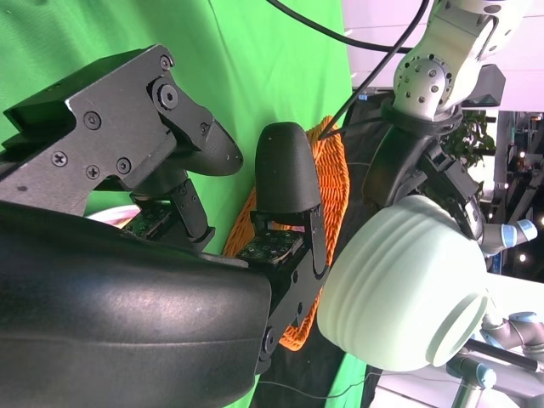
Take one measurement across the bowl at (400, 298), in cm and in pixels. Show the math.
Real size ≈ 15.7 cm
Opposite edges: (355, 355), (458, 229)
Apparent size = √((458 - 355)² + (355 - 229)²) = 163 px
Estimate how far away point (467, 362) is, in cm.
120.5
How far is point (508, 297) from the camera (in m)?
1.61
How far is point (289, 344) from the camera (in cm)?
42.9
